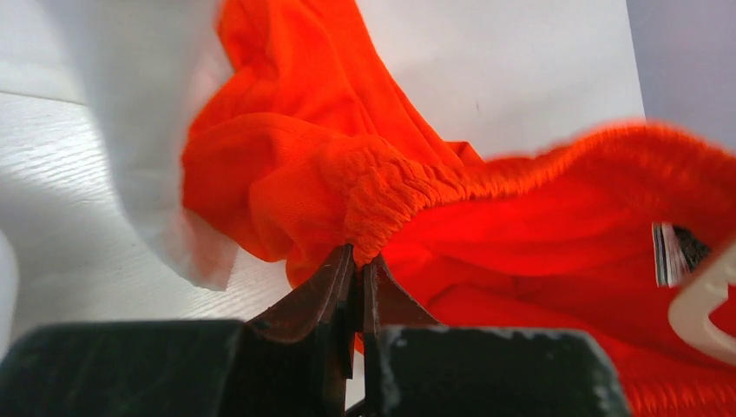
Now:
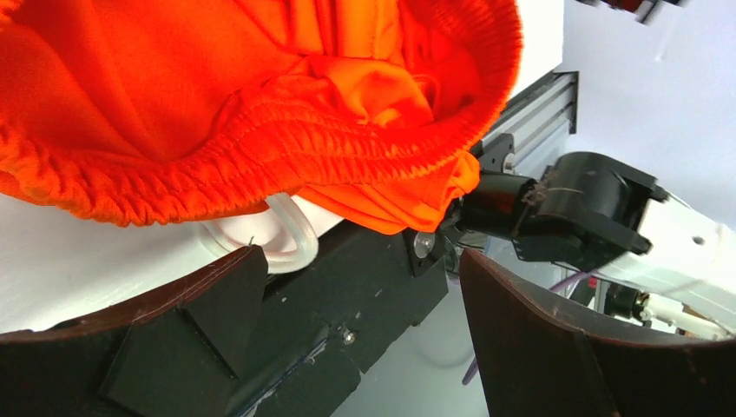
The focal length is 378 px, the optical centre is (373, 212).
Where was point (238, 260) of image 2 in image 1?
on the gripper
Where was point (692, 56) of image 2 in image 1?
out of view
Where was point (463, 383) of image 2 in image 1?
out of view
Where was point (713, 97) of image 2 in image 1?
out of view
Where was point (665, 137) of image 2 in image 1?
out of view
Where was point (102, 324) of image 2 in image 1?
on the gripper
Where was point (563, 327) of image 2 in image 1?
on the gripper
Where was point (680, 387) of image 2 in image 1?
on the gripper
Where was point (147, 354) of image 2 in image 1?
on the gripper
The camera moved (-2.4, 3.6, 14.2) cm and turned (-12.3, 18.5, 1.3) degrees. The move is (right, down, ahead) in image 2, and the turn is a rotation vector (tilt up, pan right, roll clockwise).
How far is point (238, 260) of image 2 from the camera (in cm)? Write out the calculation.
Same point in image 1: it moves with the camera, so can't triangulate
Estimated depth ~ 12.2 cm
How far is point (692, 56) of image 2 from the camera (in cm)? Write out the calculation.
Same point in image 1: out of view, so can't triangulate
Estimated depth ~ 45.2 cm
